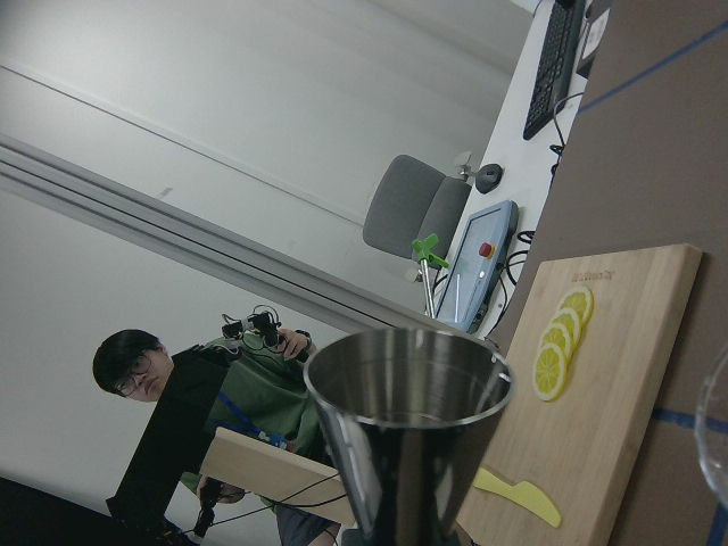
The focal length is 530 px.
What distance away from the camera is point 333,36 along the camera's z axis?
2.713 m

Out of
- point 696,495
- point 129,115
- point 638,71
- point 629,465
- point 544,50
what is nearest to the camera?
point 696,495

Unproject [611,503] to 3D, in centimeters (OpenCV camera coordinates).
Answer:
(19.5, 18.0, 41.6)

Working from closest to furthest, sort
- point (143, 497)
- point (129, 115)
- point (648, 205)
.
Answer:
1. point (648, 205)
2. point (143, 497)
3. point (129, 115)

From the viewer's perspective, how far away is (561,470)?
0.479 meters

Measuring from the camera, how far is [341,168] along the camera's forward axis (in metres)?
2.703

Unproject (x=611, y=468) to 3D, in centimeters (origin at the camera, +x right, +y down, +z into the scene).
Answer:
(19.8, 15.4, 42.4)

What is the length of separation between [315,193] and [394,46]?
0.829 m

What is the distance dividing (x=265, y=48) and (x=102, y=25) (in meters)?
0.774

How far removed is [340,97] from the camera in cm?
272.5

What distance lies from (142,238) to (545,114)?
89.0 cm

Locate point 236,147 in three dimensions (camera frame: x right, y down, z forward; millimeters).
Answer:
(-633, -634, 2607)

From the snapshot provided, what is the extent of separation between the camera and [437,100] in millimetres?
2814

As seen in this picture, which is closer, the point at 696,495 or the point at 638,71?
the point at 696,495

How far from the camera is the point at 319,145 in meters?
2.688

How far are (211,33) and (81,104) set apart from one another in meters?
0.708

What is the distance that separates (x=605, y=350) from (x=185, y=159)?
95.29 inches

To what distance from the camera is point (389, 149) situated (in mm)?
2759

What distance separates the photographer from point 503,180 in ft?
4.190

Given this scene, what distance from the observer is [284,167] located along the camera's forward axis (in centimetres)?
264.7

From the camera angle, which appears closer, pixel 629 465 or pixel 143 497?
pixel 629 465

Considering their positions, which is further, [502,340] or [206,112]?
[206,112]

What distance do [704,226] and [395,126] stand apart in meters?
2.434
